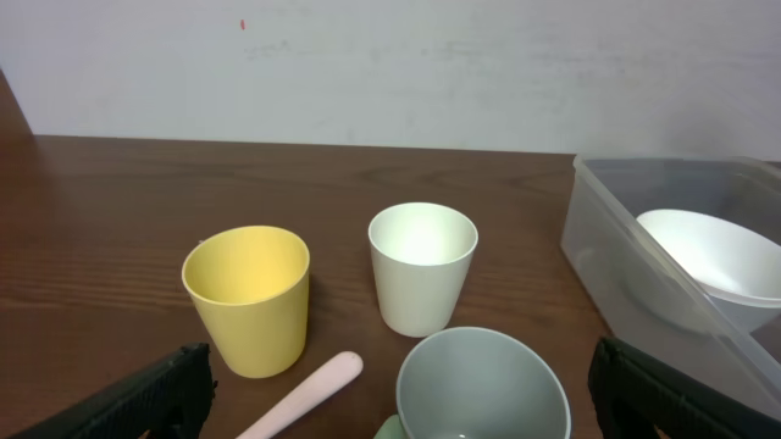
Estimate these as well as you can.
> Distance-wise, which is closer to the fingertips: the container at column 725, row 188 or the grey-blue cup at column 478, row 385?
The grey-blue cup
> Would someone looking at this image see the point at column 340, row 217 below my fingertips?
No
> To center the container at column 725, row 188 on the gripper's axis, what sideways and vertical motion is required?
31.7 cm to the right, then 6.5 cm down
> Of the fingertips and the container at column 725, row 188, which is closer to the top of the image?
The container at column 725, row 188
